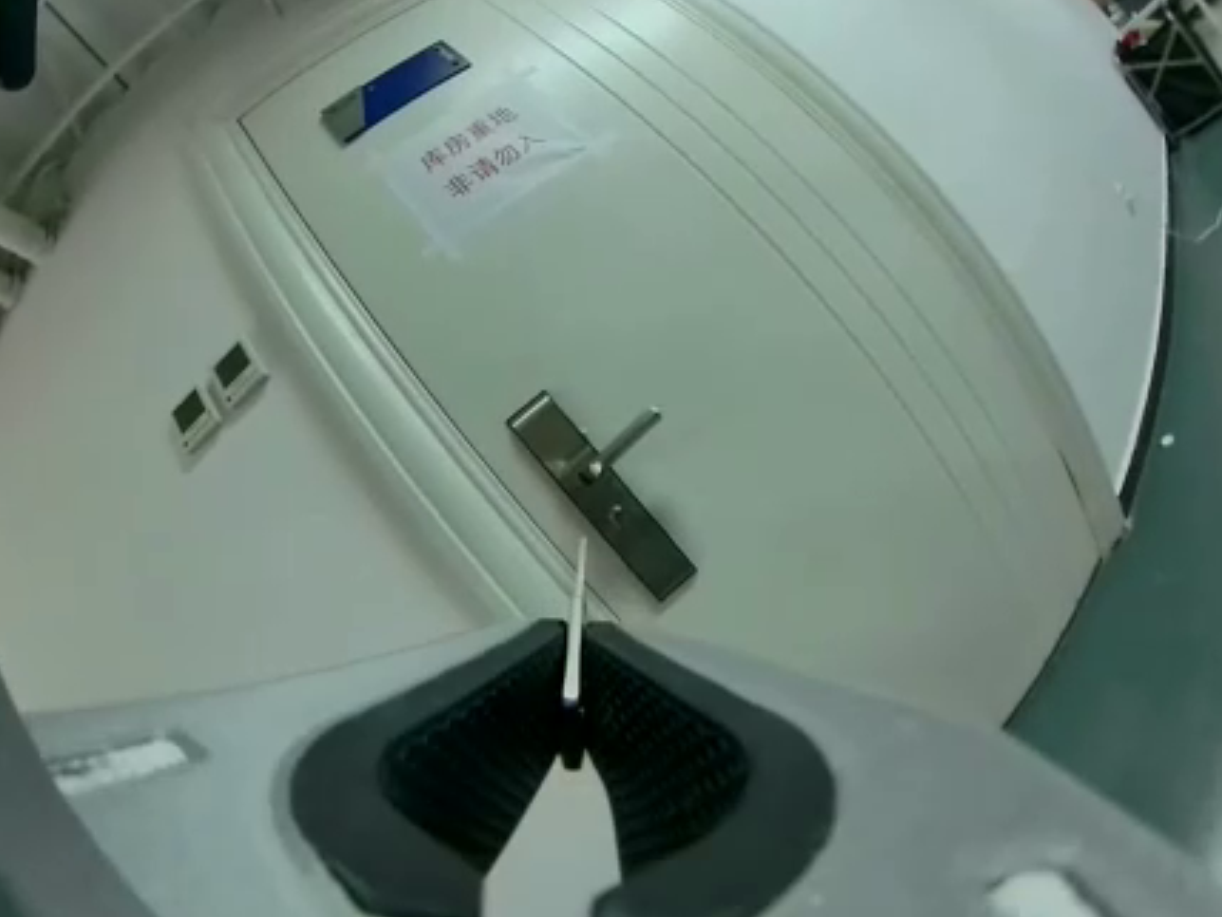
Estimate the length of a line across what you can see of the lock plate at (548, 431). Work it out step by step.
True size ≈ 32.8 cm
Opposite edges: (524, 404), (678, 587)
Size in the image = √((678 - 524)² + (587 - 404)²) = 239 px
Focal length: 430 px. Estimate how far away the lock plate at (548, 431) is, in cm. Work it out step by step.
Depth = focal length × true size / size in the image = 430 × 32.8 / 239 = 59.0 cm
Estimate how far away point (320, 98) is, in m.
0.650
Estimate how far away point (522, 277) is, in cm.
61.3
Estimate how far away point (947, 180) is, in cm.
68.3
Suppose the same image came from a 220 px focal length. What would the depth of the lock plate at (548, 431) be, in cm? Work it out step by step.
Depth = focal length × true size / size in the image = 220 × 32.8 / 239 = 30.2 cm
